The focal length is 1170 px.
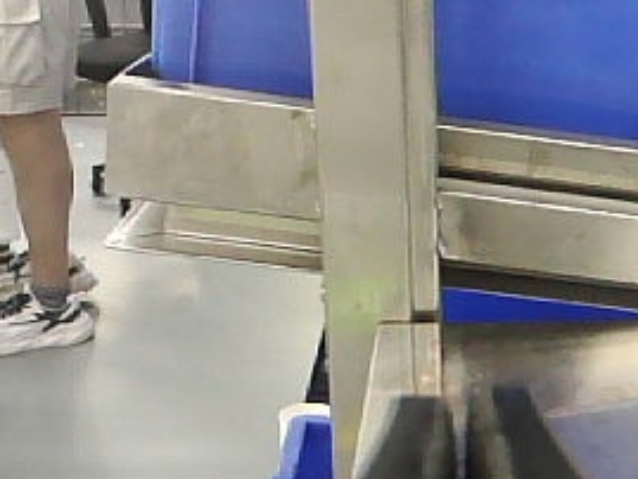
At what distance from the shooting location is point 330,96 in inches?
24.98

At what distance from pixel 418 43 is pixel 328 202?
10.1 centimetres

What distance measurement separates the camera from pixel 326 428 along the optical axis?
1.143 meters

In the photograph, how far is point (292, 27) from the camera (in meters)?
0.718

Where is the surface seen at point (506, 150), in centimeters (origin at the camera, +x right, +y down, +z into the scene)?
(11.1, -5.3, 69.0)

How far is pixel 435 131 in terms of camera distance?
0.639 meters

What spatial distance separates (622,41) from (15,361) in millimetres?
2121

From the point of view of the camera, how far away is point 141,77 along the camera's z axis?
29.46 inches

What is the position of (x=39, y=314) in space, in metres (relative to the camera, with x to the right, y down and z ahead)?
(-0.627, 0.167, 2.779)

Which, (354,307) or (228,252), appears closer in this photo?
(354,307)

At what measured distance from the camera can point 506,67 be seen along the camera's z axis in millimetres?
724

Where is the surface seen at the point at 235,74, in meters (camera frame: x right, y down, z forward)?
(-0.051, -0.103, 0.736)

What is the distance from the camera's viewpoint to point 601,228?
65.9 cm

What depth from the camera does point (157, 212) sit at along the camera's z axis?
2.471ft

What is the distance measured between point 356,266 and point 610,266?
147mm

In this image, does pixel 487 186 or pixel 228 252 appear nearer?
pixel 487 186

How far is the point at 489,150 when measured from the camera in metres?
0.692

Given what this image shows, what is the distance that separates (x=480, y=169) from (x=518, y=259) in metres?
0.065

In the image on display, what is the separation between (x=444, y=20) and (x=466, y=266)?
0.509ft

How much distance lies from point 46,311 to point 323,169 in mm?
2215
